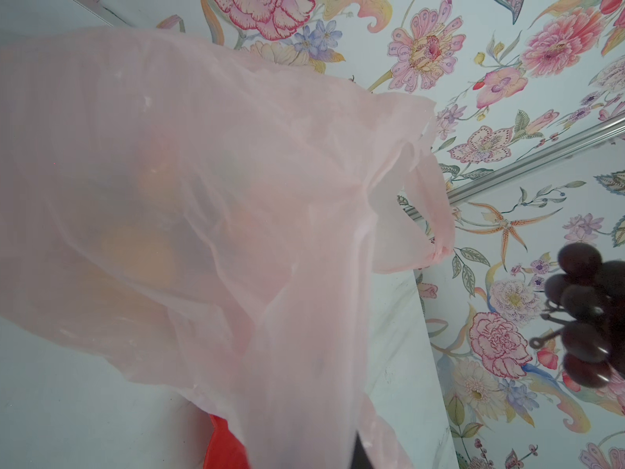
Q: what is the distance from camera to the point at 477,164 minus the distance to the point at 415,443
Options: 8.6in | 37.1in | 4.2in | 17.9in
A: 8.6in
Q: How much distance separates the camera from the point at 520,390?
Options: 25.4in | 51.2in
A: 25.4in
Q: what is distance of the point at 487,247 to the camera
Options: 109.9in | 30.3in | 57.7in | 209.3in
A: 30.3in
